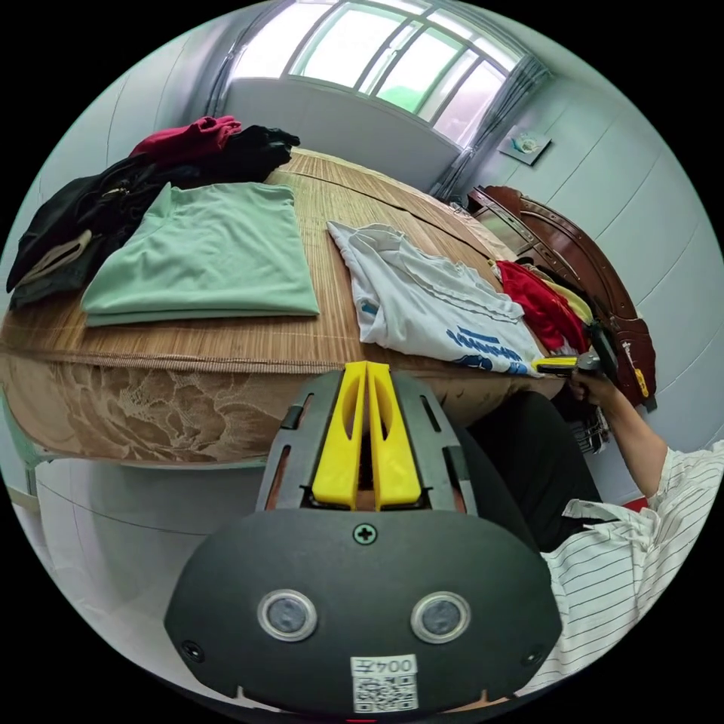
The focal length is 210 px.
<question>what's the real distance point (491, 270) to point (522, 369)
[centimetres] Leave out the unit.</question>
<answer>77.2</answer>
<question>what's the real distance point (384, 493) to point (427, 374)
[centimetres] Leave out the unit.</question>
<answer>26.5</answer>
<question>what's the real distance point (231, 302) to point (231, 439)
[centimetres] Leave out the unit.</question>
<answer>17.3</answer>
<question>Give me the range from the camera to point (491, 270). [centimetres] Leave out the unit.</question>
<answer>93.1</answer>
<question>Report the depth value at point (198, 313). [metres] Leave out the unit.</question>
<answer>0.200</answer>
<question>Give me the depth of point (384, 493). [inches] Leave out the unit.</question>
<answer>2.4</answer>
